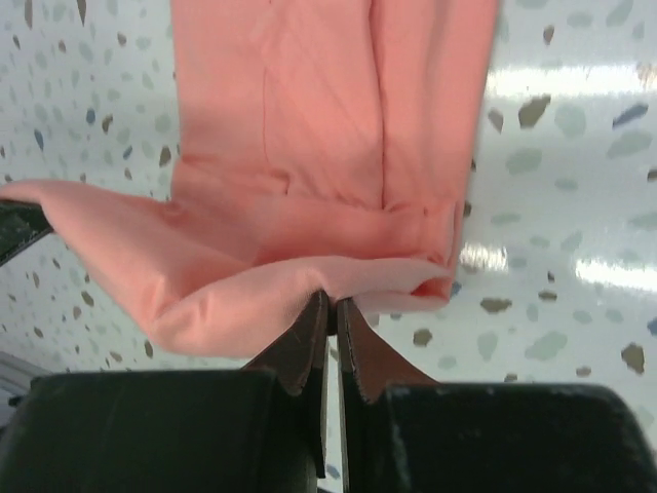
Seen from the camera, the spot at pixel (x=640, y=315) lies at a depth of two hundred thirty millimetres.
The spot at pixel (x=574, y=361) has a depth from the camera of two hundred fifty-two millimetres.
In camera coordinates, the spot at pixel (x=470, y=357) has a depth of two hundred eighty millimetres.
As the crow flies, the spot at pixel (x=574, y=361) to the spot at pixel (x=501, y=185) is one hundred twenty millimetres.
From the viewpoint of this photo, the spot at pixel (x=425, y=179) is two hundred fifty-one millimetres away.
The spot at pixel (x=425, y=179) and the spot at pixel (x=462, y=209) are twenty-nine millimetres apart.
As the crow flies, the spot at pixel (x=470, y=357) to the spot at pixel (x=640, y=315) is one hundred three millimetres.
